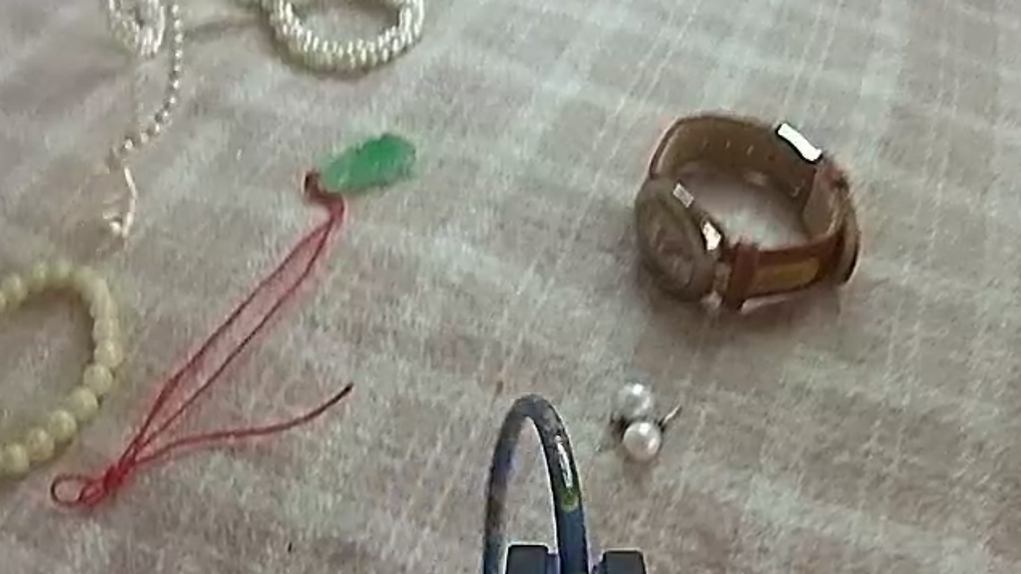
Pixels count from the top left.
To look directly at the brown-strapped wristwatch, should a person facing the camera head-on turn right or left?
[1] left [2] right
[1] left
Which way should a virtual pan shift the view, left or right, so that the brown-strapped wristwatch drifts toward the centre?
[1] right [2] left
[1] right
